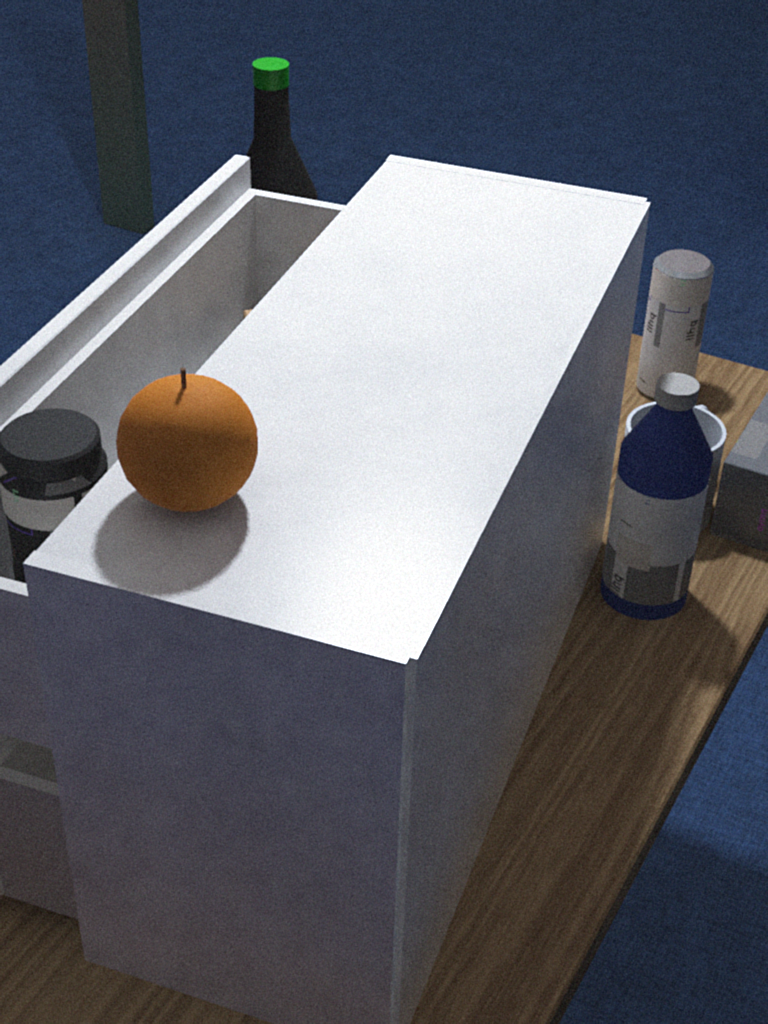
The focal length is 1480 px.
> How far does the spot at pixel (x=114, y=831) lie from the point of view of this shot? A rough figure will do. Use a full sentence.
The spot at pixel (x=114, y=831) appears at a camera distance of 79 cm.
> Depth check: which is nearer the camera, the spot at pixel (x=306, y=427) or the bottle at (x=657, y=505)? Use a full sentence.
Looking at the spot at pixel (x=306, y=427) and the bottle at (x=657, y=505), the camera sits closer to the spot at pixel (x=306, y=427).
> What distance is the can at (x=674, y=317) from the camera at? A rough figure will do. Use a full sentence.
The camera depth at the can at (x=674, y=317) is 132 cm.
> is the spot at pixel (x=253, y=147) closer than 230 cm to the camera
(Y/N)
Y
> Depth to the spot at pixel (x=541, y=502), please. A rough figure will do. Use a full sentence.
The distance from the camera to the spot at pixel (x=541, y=502) is 87 cm.
> Say the depth of the spot at pixel (x=719, y=205). A rough figure will do. Use a full sentence.
The spot at pixel (x=719, y=205) appears at a camera distance of 345 cm.
> how far is it the spot at pixel (x=306, y=427) to the spot at pixel (x=719, y=205)
A rough figure will do. Use a full sentence.
The straight-line distance between the spot at pixel (x=306, y=427) and the spot at pixel (x=719, y=205) is 286 cm.
